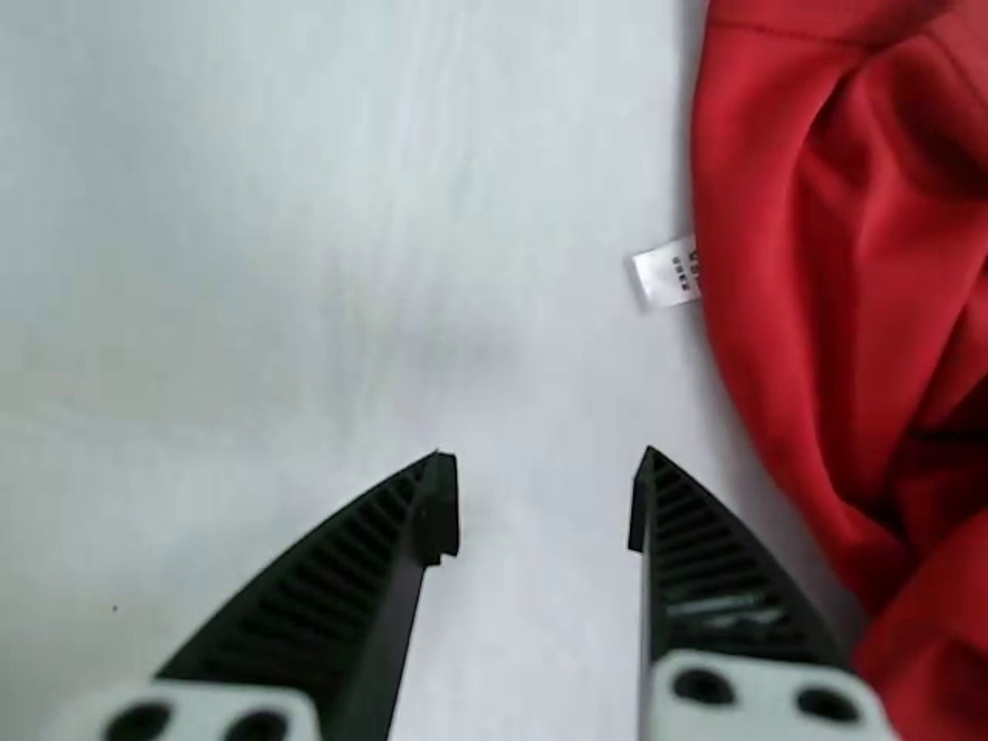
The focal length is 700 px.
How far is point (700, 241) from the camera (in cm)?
17.6
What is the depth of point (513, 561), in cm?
17.5
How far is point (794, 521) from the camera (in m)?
0.18
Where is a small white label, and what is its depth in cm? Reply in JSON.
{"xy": [667, 274], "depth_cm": 17.8}
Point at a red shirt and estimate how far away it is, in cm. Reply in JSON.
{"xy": [834, 263], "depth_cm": 17.5}
